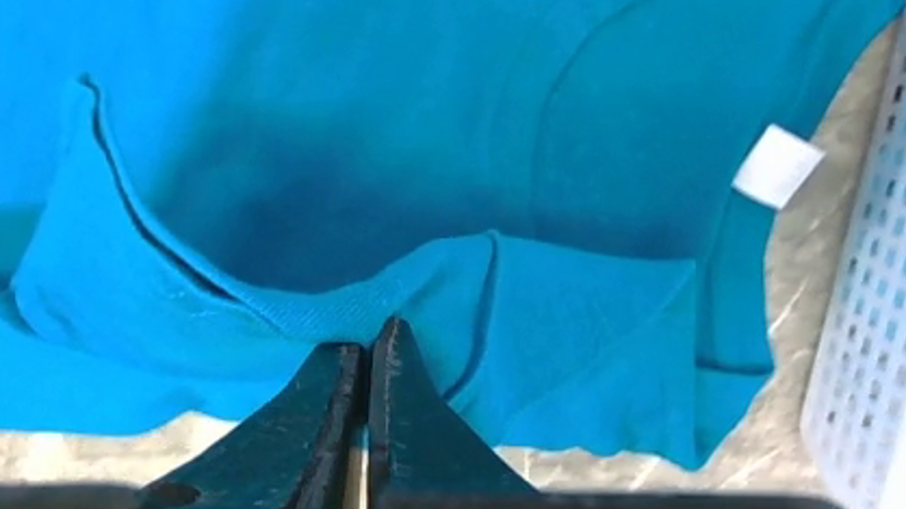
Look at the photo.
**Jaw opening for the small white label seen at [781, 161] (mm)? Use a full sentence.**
The span of the small white label seen at [781, 161] from edge to edge is 21 mm.

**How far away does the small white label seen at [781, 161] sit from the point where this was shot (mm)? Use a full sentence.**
The camera is separated from the small white label seen at [781, 161] by 304 mm.

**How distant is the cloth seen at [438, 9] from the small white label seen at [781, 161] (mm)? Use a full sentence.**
The actual distance between the small white label seen at [781, 161] and the cloth seen at [438, 9] is close to 134 mm.

